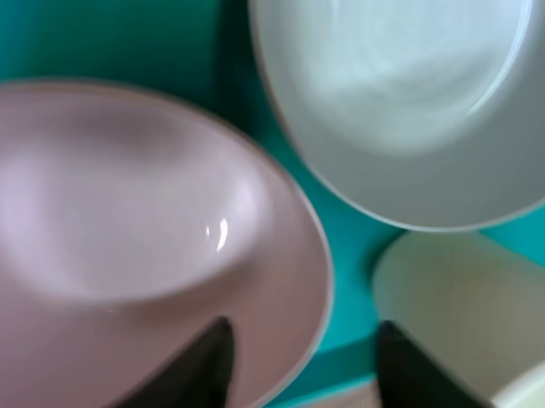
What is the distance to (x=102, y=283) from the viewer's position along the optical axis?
14.6 cm

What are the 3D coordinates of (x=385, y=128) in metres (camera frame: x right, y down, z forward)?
(0.042, -0.028, 0.134)

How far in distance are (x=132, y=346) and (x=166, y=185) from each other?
65mm

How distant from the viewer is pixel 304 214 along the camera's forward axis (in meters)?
0.116

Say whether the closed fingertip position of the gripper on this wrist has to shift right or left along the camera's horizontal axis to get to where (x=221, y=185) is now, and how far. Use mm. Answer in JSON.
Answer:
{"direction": "left", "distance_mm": 26}

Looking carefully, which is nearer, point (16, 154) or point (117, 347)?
point (16, 154)

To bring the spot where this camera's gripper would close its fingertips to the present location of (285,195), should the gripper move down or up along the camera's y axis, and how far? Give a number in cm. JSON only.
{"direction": "up", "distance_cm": 3.7}

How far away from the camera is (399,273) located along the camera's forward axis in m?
0.144

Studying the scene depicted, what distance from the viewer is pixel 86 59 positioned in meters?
0.123

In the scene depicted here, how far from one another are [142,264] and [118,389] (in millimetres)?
45

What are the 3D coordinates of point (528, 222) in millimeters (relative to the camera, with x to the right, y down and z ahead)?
(124, 9, 168)

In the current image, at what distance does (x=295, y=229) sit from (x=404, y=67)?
7.1 cm

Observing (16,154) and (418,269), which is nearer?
(16,154)

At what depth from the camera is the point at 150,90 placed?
0.421ft

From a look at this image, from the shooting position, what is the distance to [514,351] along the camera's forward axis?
88 millimetres

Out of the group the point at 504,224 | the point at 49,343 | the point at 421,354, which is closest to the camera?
the point at 421,354

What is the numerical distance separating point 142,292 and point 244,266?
4.2 centimetres

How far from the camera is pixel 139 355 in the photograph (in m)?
0.145

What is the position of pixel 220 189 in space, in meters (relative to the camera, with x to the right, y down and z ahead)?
(-0.018, -0.005, 0.135)

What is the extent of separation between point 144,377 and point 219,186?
0.254 ft

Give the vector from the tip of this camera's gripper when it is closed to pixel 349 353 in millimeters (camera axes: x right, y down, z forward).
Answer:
(31, 42, 90)

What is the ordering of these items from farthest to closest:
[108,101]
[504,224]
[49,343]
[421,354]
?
[504,224] > [49,343] > [108,101] > [421,354]

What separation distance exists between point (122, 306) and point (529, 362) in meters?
0.138

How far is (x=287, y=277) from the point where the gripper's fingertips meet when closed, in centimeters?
3.9

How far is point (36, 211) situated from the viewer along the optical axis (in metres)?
0.129

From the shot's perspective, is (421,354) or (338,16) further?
(338,16)

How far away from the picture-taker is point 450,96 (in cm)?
13.5
